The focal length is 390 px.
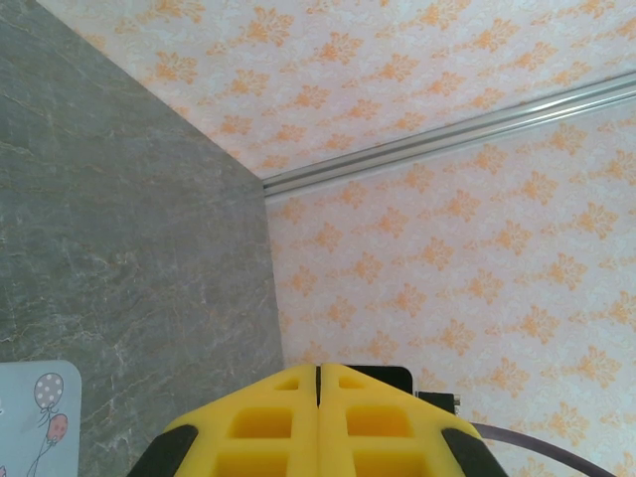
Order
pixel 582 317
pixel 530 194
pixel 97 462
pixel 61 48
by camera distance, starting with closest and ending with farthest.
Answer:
1. pixel 97 462
2. pixel 61 48
3. pixel 582 317
4. pixel 530 194

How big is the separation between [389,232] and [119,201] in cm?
46.5

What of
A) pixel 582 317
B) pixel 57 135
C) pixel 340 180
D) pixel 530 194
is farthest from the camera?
pixel 340 180

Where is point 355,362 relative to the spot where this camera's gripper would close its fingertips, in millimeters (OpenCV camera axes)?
(72, 179, 587)

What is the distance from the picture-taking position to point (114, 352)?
1.092ft

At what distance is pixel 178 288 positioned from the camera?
1.420 ft

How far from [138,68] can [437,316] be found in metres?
0.562

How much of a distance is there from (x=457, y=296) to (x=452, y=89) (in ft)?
1.077

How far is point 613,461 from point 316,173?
0.636 m

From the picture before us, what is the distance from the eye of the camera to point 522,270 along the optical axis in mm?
625

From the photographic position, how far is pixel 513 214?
0.646 m

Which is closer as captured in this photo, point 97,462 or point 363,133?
point 97,462

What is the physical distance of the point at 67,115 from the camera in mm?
340

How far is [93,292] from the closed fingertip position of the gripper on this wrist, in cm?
29.8

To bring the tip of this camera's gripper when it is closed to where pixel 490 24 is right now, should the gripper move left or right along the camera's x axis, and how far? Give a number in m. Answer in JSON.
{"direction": "right", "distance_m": 0.214}

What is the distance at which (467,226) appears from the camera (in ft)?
2.187

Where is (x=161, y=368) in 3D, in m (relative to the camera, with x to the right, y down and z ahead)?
(-0.148, 0.126, 0.380)

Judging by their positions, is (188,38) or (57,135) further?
(188,38)

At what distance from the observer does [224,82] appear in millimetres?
500

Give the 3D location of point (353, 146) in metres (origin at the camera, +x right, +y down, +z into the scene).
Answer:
(0.073, -0.170, 0.715)

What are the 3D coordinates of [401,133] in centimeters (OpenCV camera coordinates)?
(15.7, -18.8, 69.2)

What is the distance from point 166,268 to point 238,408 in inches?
14.94

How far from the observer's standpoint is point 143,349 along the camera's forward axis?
36.5 centimetres

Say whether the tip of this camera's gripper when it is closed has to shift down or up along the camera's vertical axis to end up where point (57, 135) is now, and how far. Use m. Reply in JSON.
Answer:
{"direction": "up", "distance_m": 0.122}

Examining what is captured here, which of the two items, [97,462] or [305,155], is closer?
[97,462]

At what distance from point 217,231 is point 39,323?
283 millimetres

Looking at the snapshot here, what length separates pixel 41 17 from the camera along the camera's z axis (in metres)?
0.338
